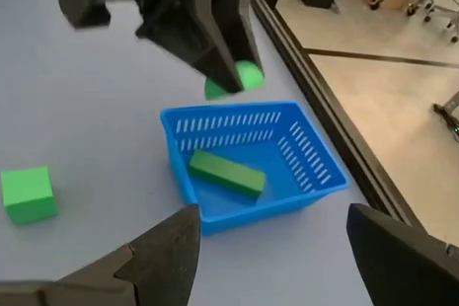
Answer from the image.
Treating the image as a 2D array with row 0 at the bottom, is the rounded green block located at column 244, row 78 in a lower-numbered row than the green cube located at column 28, row 195? no
If a tool sits on the right side of the green cube located at column 28, row 195 in the camera's view and pushes it sideways, will the green cube located at column 28, row 195 move away from the gripper? yes
Leave the rightmost of the two items and take the other. Which one gets taken, the green cube located at column 28, row 195 or the long green block located at column 226, row 173? the green cube
If the robot must leave behind whichever item appears nearer the top of the photo, which of the rounded green block located at column 244, row 78 or the green cube located at column 28, row 195 does it take? the green cube
